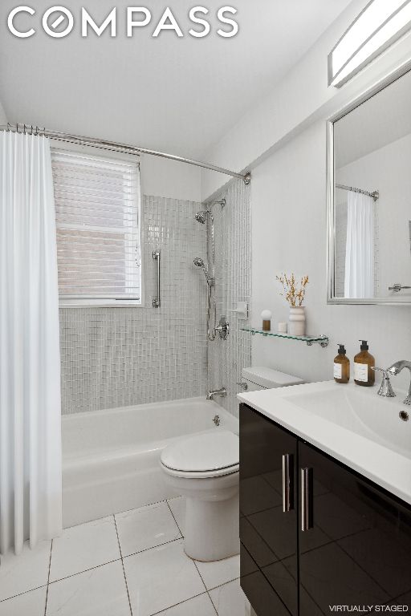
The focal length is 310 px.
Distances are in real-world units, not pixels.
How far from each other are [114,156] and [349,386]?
2301 millimetres

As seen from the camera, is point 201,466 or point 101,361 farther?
point 101,361

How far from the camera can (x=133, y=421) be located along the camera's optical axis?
8.05ft

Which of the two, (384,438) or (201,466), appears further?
(201,466)

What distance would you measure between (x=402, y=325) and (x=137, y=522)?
1.70 metres

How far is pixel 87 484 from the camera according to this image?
69.4 inches

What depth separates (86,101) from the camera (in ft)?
6.13

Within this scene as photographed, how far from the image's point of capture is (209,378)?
2.72m

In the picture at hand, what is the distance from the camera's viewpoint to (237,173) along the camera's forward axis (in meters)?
2.03

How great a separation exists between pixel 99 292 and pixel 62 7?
1.60m

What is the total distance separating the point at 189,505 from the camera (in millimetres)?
1533

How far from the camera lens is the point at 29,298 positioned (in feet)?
5.16

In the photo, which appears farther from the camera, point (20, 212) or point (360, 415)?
point (20, 212)

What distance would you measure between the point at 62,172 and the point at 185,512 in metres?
2.44

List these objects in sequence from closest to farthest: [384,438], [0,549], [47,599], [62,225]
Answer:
[384,438], [47,599], [0,549], [62,225]

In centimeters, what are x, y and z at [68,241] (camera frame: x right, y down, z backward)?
(-102, -49, -233)

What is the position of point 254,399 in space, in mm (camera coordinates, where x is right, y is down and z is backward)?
(170, 316, -1073)

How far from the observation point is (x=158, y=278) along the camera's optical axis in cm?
254

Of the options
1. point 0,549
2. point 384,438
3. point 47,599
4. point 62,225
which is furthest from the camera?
point 62,225

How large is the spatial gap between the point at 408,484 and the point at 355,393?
0.56m

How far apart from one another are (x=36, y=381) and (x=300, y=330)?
4.39 ft

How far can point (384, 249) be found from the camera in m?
1.13

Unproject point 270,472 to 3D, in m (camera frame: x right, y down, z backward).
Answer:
(0.20, 0.51, -0.97)
